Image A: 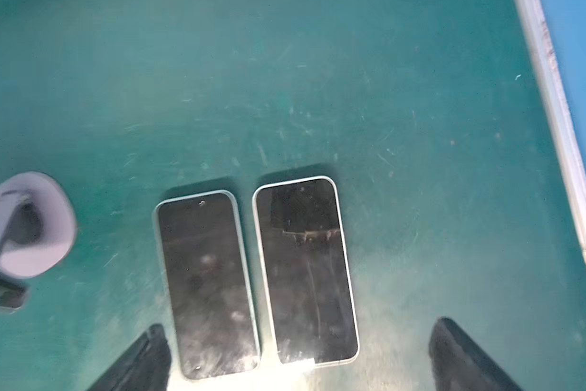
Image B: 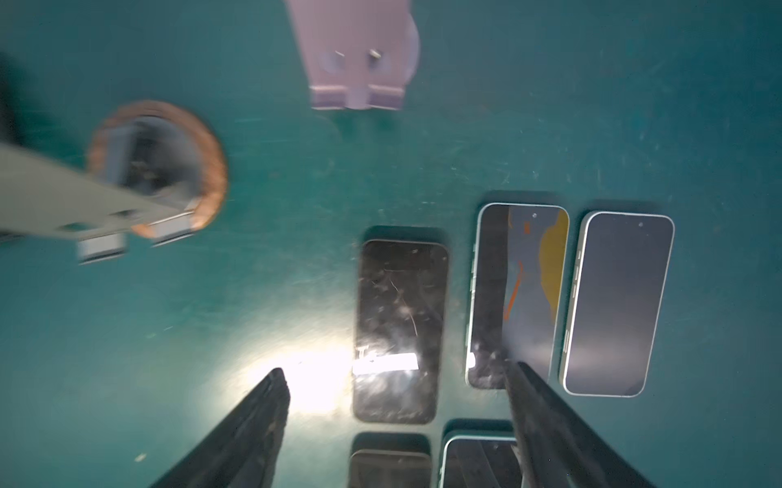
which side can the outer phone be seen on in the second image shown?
right

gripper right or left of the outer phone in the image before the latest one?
right

